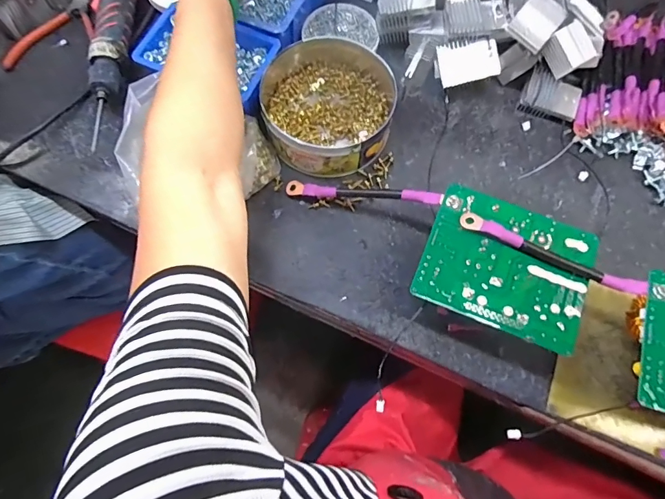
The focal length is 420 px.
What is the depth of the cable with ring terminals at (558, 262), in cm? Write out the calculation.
Opposite edges: (460, 218), (647, 293)
Physical size: about 18.7 cm
Size in the image = sqrt((647 - 460)^2 + (293 - 218)^2) = 201 px
Depth = focal length * physical size / size in the image = 420 * 18.7 / 201 = 39.1 cm
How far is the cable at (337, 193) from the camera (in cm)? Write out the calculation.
Opposite edges: (285, 188), (442, 199)
Physical size: about 16.7 cm
Size in the image = sqrt((442 - 285)^2 + (199 - 188)^2) = 157 px
Depth = focal length * physical size / size in the image = 420 * 16.7 / 157 = 44.7 cm
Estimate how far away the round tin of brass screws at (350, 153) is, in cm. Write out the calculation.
Opposite edges: (328, 37), (328, 178)
Physical size: about 16.5 cm
Size in the image = 178 - 37 = 141 px
Depth = focal length * physical size / size in the image = 420 * 16.5 / 141 = 49.1 cm
